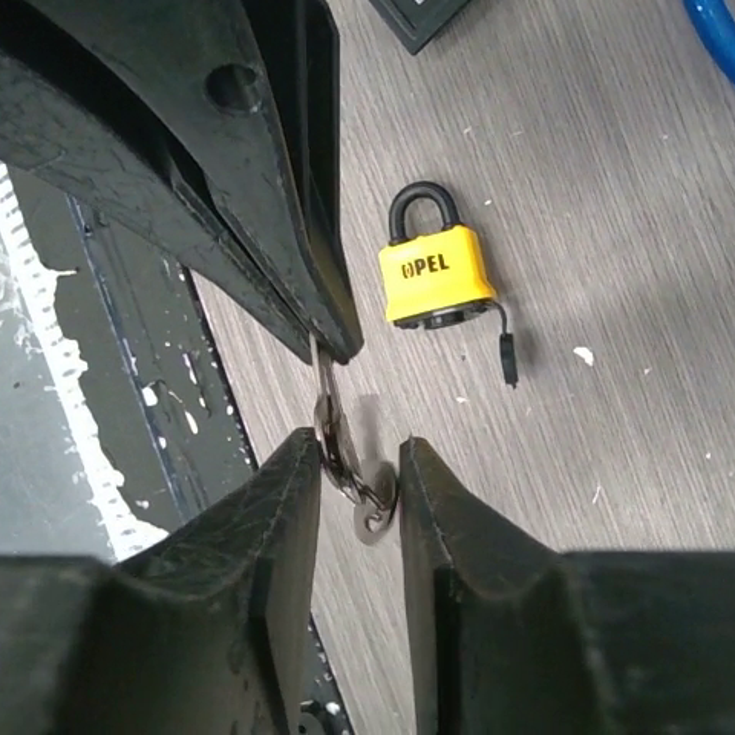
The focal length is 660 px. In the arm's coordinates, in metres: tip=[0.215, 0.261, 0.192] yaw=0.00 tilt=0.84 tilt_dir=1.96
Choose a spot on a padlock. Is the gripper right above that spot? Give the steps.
Padlock: at (437, 277)
Spot straight below the gripper: (500, 369)
Error right in the image ≈ -0.029 m
Error up in the image ≈ 0.040 m
Image right, in the arm's axes = (cos(yaw), sin(yaw)) = (cos(0.00), sin(0.00)) = (1.000, 0.000)
Image up, in the arm's axes = (-sin(yaw), cos(yaw)) = (0.000, 1.000)
Move = error right × image right + error up × image up = -0.029 × (1.000, 0.000) + 0.040 × (0.000, 1.000) = (-0.029, 0.040) m
Target = tip + move = (0.215, 0.261) + (-0.029, 0.040) = (0.186, 0.301) m
Length of the move = √((-0.029)² + 0.040²) = 0.049 m
Lined up (within 0.02 m)? 0.049 ≥ 0.02, so no
